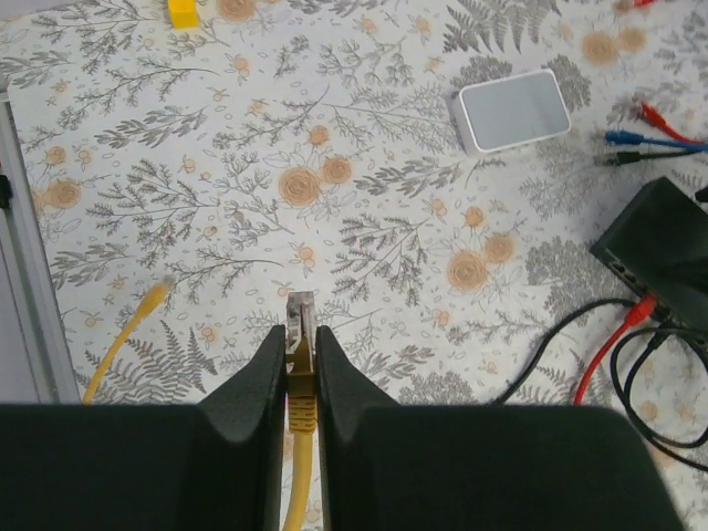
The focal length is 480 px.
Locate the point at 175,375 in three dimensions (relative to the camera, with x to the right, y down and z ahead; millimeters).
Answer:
(-162, 100, 417)

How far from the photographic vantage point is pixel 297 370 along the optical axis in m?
0.12

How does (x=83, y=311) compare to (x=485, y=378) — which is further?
(x=485, y=378)

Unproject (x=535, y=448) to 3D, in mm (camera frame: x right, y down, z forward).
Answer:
(12, 13, 33)

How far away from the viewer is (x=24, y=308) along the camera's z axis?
1.435 ft

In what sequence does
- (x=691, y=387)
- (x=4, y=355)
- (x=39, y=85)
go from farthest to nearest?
(x=691, y=387) → (x=39, y=85) → (x=4, y=355)

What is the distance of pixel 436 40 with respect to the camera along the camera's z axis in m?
0.51

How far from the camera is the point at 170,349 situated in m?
0.42

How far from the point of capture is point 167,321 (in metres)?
0.42

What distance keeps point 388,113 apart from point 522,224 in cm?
17.4

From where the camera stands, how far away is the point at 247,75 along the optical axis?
0.47 meters

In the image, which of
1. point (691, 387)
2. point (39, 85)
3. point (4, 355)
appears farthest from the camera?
point (691, 387)

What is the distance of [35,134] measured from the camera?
0.43 meters

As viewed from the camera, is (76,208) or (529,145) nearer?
(76,208)

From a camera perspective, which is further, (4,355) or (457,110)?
(457,110)

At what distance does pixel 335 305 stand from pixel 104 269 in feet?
0.71

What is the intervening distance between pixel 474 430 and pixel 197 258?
431 mm

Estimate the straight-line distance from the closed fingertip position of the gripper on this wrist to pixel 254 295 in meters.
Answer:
0.30

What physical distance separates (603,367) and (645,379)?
44mm

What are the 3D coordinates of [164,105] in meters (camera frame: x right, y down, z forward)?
(-0.186, -0.157, 0.451)

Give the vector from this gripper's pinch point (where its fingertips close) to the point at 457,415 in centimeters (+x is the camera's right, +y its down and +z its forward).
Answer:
(2.3, -1.0, -11.4)

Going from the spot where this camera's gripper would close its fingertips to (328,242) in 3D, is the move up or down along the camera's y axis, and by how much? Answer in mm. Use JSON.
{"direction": "up", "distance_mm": 42}

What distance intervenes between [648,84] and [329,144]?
0.35m

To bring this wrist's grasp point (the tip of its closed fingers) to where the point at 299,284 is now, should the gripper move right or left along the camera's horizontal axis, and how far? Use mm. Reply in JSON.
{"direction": "left", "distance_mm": 37}

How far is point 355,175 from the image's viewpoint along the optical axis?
47.1 centimetres

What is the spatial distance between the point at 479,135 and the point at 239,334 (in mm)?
298

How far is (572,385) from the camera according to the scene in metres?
0.47
